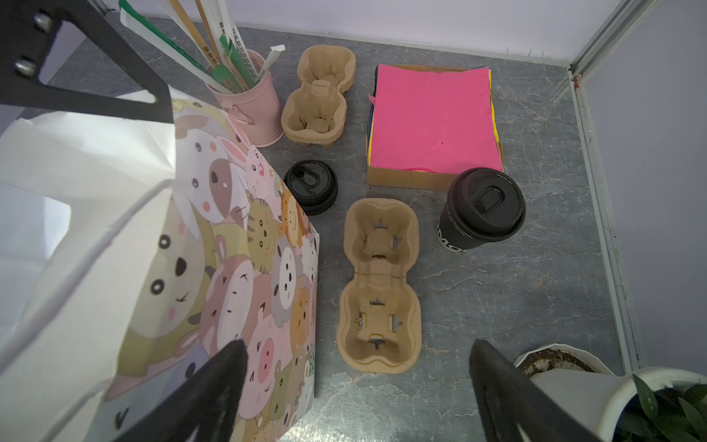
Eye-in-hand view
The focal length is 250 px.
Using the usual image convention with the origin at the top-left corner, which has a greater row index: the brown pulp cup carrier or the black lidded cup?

The brown pulp cup carrier

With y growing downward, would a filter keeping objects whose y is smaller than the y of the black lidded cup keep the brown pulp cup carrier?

No

